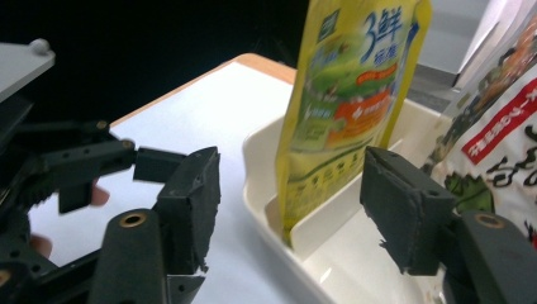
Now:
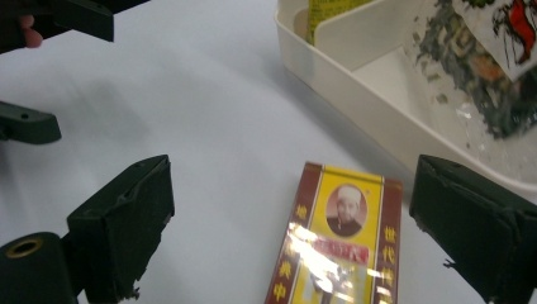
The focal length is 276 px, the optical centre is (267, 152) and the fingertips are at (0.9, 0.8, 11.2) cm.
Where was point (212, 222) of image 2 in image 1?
out of view
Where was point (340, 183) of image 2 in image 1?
out of view
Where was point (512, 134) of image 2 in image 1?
out of view
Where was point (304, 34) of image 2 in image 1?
[280, 231]
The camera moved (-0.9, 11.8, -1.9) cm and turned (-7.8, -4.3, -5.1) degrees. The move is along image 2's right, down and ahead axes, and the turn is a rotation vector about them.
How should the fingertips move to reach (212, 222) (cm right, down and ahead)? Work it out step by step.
Same point in image 1: out of view, so can't triangulate
Estimated depth ≈ 18.3 cm
Right of the camera = (x − centre x) × depth ÷ focal length = (212 − 267) × 18.3 ÷ 276 = -3.6 cm
Down from the camera = (y − centre y) × depth ÷ focal length = (222 − 152) × 18.3 ÷ 276 = 4.6 cm
From the fingertips = (right, down, depth) − fingertips = (-3.6, 4.6, 18.3) − (0.9, 0.8, 11.2) = (-4.5, 3.8, 7.1) cm
Would the fingertips close on that exact spot? no
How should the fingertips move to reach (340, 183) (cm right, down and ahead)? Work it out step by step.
Same point in image 1: out of view, so can't triangulate
Estimated depth ≈ 16.6 cm
Right of the camera = (x − centre x) × depth ÷ focal length = (340 − 267) × 16.6 ÷ 276 = 4.4 cm
Down from the camera = (y − centre y) × depth ÷ focal length = (183 − 152) × 16.6 ÷ 276 = 1.9 cm
From the fingertips = (right, down, depth) − fingertips = (4.4, 1.9, 16.6) − (0.9, 0.8, 11.2) = (3.5, 1.1, 5.4) cm
Would the fingertips close on that exact spot? no
